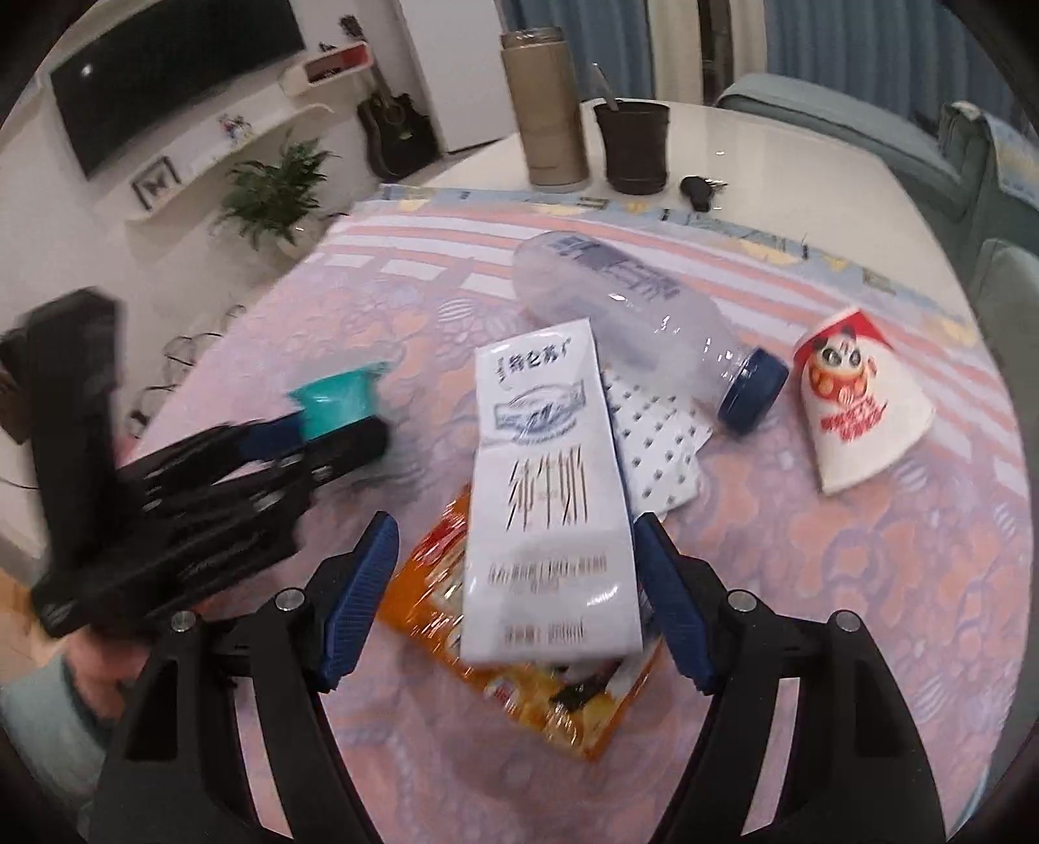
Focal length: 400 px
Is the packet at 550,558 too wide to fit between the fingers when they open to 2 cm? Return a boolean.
True

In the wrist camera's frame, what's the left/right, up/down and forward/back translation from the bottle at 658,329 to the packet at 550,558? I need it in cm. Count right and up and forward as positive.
(-5.1, -8.1, -4.8)

